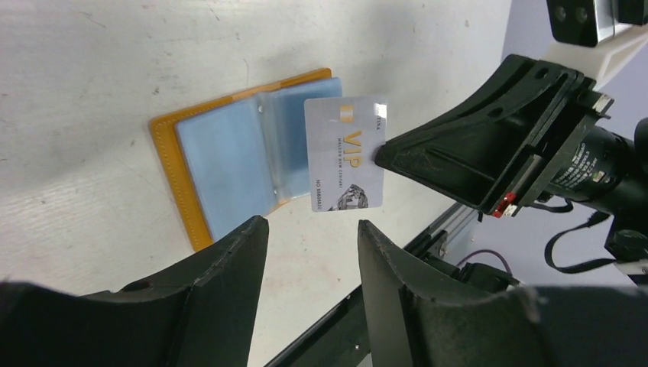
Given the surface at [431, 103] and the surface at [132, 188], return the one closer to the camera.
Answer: The surface at [132, 188].
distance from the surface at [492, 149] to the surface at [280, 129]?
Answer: 0.155 metres.
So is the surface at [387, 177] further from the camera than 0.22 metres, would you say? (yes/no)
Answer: Yes.
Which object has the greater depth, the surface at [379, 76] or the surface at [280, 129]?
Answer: The surface at [379, 76].
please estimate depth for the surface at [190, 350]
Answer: 0.067 metres.
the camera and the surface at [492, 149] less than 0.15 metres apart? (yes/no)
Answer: No.
